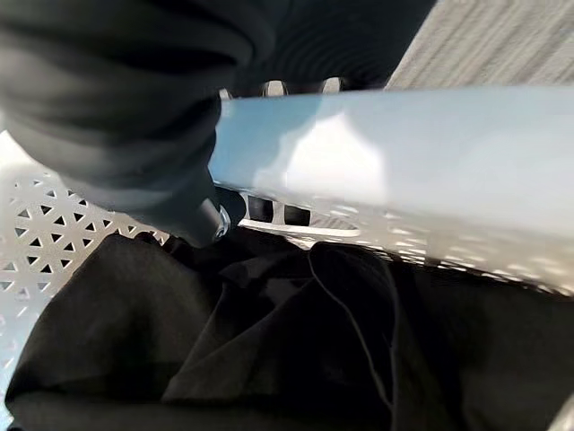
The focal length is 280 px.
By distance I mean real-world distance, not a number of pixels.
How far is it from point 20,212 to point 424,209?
196 millimetres

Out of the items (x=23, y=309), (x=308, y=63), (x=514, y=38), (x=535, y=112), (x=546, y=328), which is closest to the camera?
(x=535, y=112)

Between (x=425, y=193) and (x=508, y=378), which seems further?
(x=508, y=378)

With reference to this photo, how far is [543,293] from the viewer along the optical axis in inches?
4.01

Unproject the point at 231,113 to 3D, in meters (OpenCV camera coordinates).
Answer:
(-0.013, -0.037, 0.090)

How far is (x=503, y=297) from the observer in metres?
0.109

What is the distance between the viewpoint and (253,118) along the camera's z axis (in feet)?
0.281

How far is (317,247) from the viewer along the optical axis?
141mm

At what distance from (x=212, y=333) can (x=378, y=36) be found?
4.83 inches

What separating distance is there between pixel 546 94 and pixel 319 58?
0.048 meters

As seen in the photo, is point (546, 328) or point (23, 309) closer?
point (546, 328)

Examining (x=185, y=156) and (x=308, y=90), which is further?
(x=308, y=90)

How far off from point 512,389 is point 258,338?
93 millimetres

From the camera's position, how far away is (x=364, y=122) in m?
0.069

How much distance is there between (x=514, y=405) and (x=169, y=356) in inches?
5.47

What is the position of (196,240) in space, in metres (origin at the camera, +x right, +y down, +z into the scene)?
(-0.026, 0.003, 0.095)

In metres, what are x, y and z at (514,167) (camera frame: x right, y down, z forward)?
(0.046, -0.012, 0.054)

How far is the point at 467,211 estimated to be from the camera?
0.203 feet

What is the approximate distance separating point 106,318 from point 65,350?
2.2 cm

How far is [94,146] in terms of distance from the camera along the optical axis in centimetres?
5.0

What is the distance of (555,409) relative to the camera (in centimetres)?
8.8

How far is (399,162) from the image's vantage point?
0.218 feet

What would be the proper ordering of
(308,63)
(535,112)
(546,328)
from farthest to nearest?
(546,328), (308,63), (535,112)
